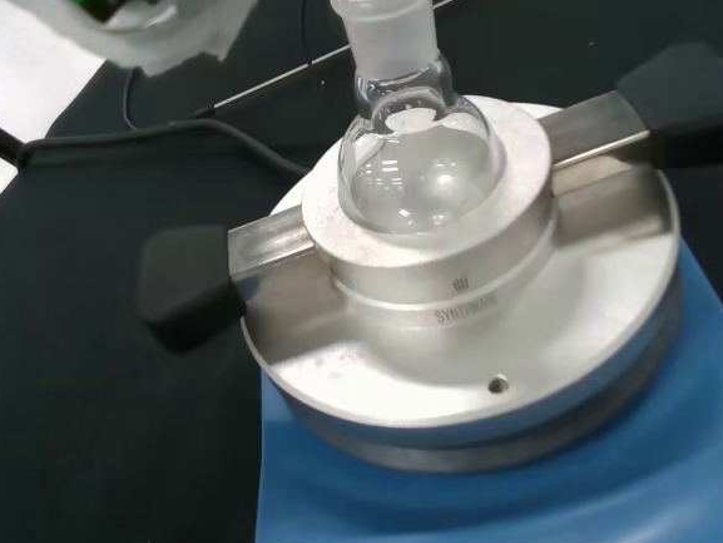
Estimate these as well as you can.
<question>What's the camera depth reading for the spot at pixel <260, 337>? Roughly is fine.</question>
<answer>27 centimeters</answer>
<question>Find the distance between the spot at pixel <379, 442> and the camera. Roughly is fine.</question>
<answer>24 centimeters</answer>
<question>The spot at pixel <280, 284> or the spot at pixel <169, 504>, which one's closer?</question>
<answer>The spot at pixel <280, 284></answer>
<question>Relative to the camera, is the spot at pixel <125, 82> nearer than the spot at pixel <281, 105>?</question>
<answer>Nope</answer>
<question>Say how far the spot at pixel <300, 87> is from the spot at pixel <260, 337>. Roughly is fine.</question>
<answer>30 centimeters</answer>
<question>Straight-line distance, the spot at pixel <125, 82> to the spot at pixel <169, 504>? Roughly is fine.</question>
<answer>39 centimeters</answer>
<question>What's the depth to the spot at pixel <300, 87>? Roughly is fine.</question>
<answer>53 centimeters</answer>
